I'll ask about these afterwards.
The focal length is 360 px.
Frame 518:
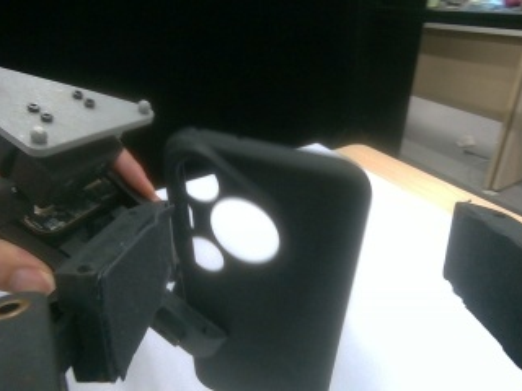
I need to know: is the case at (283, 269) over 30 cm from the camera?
no
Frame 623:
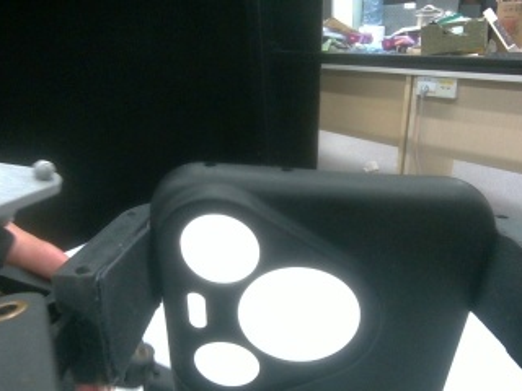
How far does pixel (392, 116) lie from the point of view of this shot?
167.0 cm
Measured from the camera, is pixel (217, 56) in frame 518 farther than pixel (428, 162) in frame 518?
no
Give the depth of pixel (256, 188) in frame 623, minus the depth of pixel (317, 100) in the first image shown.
-147.5 cm
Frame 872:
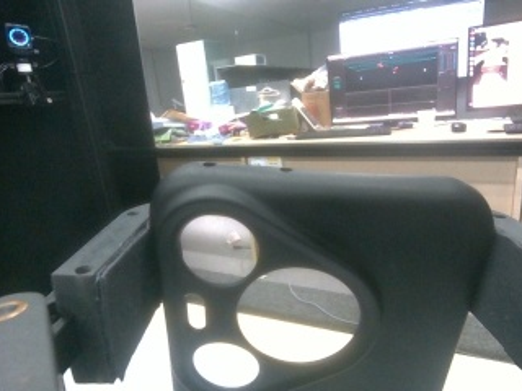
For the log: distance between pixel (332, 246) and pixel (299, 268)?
0.9 cm
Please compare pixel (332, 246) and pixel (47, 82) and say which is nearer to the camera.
pixel (332, 246)
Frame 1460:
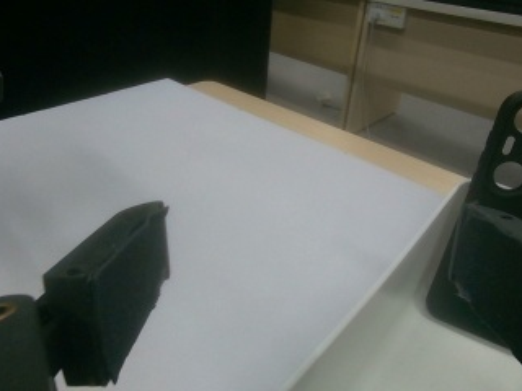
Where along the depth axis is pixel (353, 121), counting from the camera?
188.5 cm
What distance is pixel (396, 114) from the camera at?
216.5 cm
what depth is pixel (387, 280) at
17.6 cm
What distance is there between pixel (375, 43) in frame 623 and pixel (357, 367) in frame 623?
210.0 cm
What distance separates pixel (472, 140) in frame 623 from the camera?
145.4 cm
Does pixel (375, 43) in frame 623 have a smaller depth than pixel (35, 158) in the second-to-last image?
no
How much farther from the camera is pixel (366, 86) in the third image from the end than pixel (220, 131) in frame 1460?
121.2 cm
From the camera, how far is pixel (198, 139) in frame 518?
12.4 cm
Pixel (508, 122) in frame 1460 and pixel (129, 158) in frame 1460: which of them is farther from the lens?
pixel (129, 158) in frame 1460
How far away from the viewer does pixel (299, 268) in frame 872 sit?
8.1 cm
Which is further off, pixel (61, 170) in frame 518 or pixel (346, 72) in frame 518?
pixel (346, 72) in frame 518
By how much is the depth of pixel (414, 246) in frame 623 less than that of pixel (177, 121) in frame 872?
210.1 cm
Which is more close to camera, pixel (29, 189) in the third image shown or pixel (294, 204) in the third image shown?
pixel (294, 204) in the third image shown
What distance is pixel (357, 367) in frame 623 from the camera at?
8.7 cm
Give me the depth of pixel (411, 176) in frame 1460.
45.5 cm
